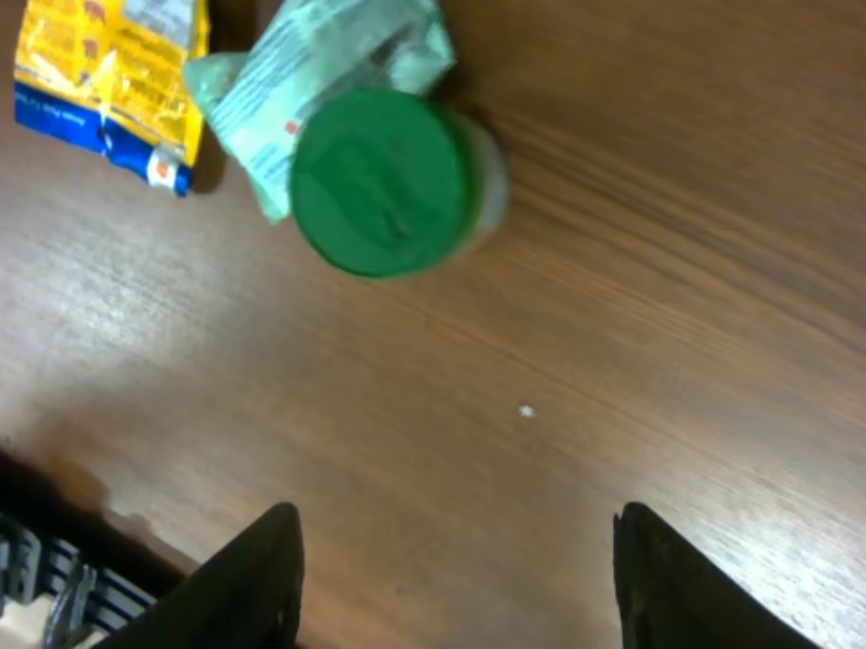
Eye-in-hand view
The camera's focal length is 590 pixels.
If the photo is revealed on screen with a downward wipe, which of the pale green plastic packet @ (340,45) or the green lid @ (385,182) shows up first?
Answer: the pale green plastic packet
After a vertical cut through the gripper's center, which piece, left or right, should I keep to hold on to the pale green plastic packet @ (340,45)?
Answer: left
